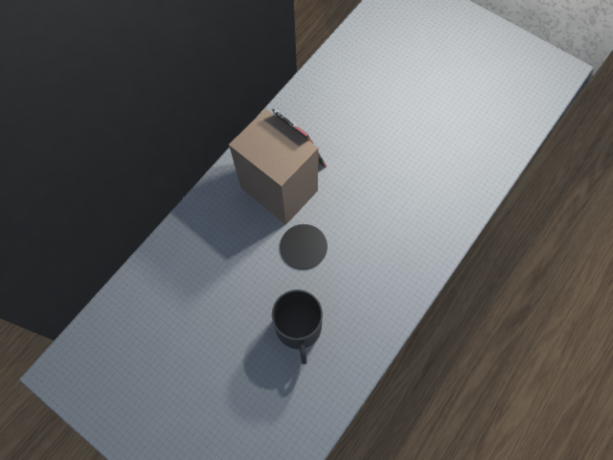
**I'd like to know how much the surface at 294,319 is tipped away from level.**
0 deg.

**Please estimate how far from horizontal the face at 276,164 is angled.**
0 deg.

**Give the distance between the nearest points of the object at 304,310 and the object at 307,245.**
0.068 metres.

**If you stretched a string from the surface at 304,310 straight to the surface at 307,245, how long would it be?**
0.134 metres.

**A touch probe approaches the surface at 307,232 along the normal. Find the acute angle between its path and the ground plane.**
90 deg.

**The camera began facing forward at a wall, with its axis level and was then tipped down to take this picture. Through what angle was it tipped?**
69 deg.

